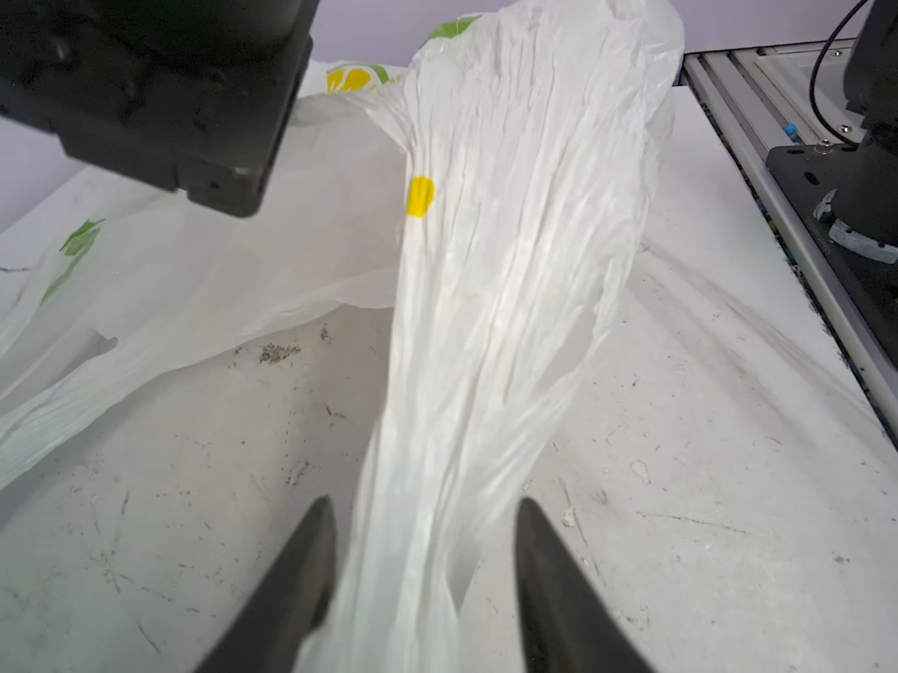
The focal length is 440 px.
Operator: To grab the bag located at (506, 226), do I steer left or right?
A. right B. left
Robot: A
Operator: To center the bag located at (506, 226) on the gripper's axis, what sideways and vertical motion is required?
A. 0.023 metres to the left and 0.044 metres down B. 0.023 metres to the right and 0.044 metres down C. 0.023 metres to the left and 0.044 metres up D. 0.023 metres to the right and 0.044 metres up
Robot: D
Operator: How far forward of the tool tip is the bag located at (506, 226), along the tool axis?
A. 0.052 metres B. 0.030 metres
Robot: A
